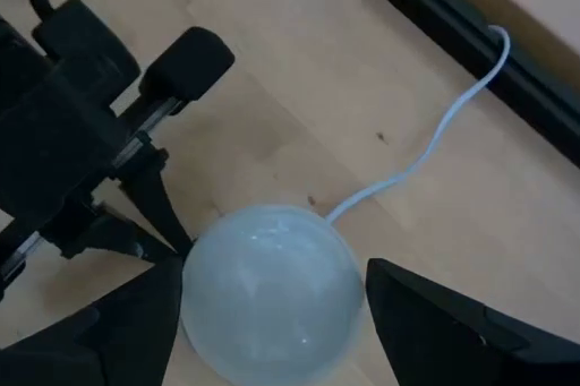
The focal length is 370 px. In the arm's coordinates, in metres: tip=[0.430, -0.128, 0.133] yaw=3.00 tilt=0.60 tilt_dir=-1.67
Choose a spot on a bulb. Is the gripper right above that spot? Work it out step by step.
Bulb: at (201, 306)
Where the gripper would land: (271, 268)
Gap right in the image ≈ -0.022 m
Gap up in the image ≈ -0.012 m
Image right, in the arm's axes = (cos(yaw), sin(yaw)) = (cos(3.00), sin(3.00)) = (-0.990, 0.141)
Image up, in the arm's axes = (-sin(yaw), cos(yaw)) = (-0.141, -0.990)
Move = gap right · image right + gap up · image up = -0.022 · (-0.990, 0.141) + (-0.012) · (-0.141, -0.990) = (0.023, 0.009) m
New position = tip + move = (0.430, -0.128) + (0.023, 0.009) = (0.453, -0.119) m
Distance to move = √(0.023² + 0.009²) = 0.025 m
Lined up (within 0.02 m)? 0.025 ≥ 0.02, so no
